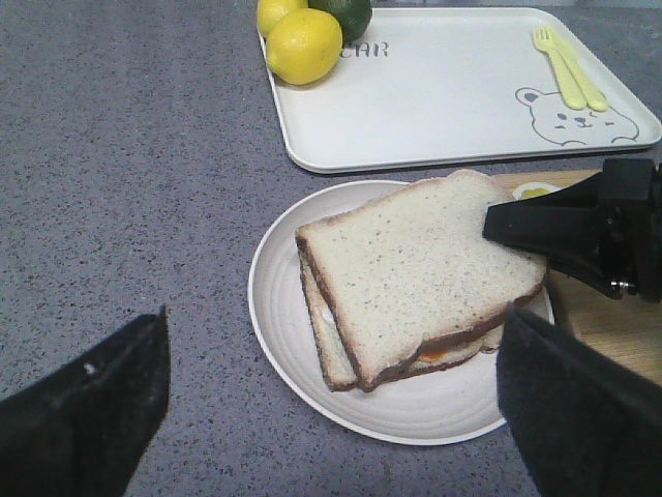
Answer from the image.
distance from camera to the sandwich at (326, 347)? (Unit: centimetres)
~31 cm
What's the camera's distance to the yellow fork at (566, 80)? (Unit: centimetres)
~55 cm
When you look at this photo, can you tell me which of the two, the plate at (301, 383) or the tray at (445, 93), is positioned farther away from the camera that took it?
the tray
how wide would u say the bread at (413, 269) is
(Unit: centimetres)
~13 cm
